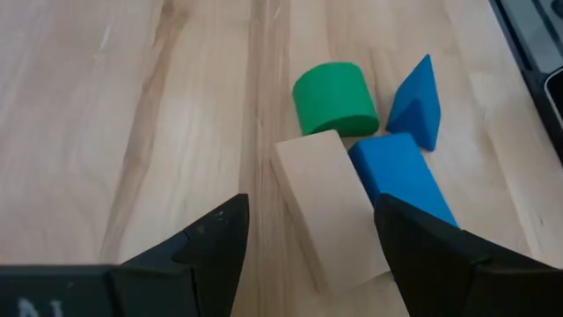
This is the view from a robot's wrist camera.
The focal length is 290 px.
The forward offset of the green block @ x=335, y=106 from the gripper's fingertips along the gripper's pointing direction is 3 centimeters.
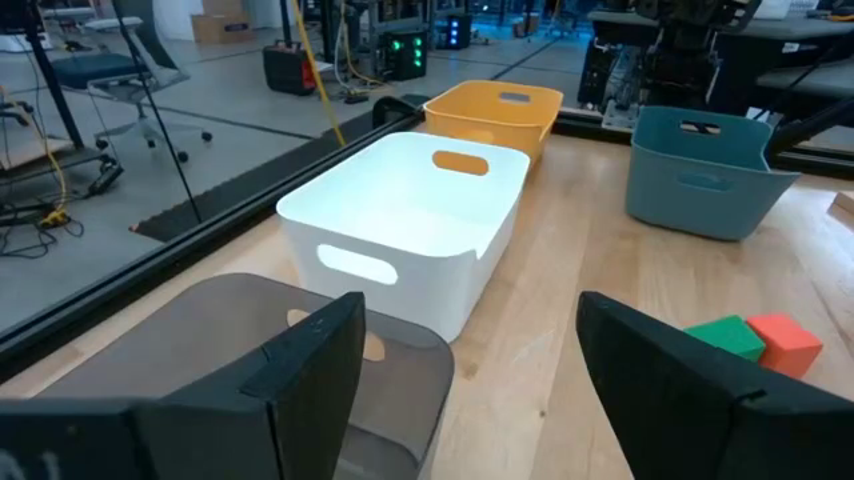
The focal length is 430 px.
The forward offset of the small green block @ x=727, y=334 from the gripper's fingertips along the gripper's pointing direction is 15 centimeters.
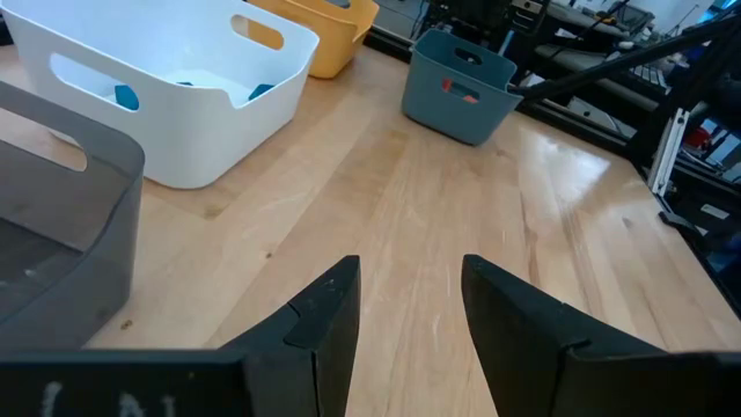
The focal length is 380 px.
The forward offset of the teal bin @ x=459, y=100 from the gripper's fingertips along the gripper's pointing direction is 36 centimeters.
